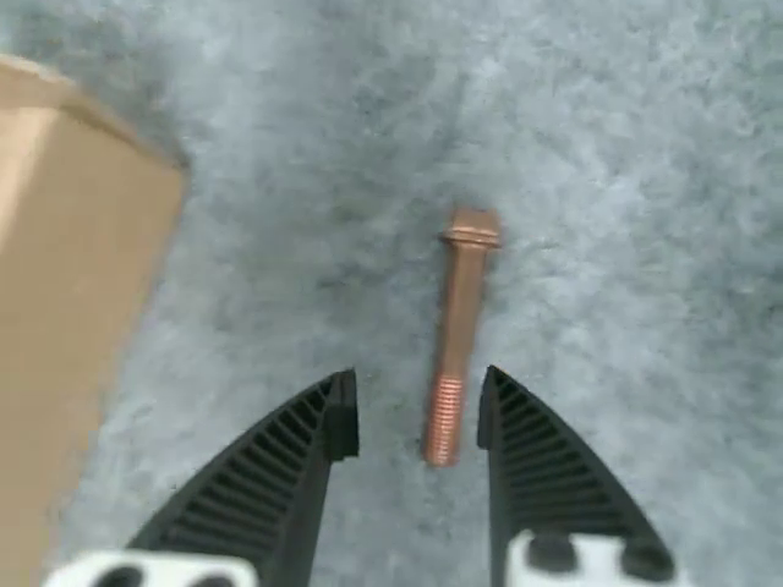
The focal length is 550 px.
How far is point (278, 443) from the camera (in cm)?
10.4
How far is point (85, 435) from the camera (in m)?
0.17
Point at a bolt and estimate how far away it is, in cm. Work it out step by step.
Pixel: (463, 332)
Edge pixels: (449, 465), (473, 208)
Span in the image = √((473 − 449)² + (465 − 208)²) = 258 px
Actual span ≈ 7.5 cm
Distance = focal length × actual span ÷ span in the image = 550 × 7.5 ÷ 258 = 16.0 cm
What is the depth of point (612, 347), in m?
0.17
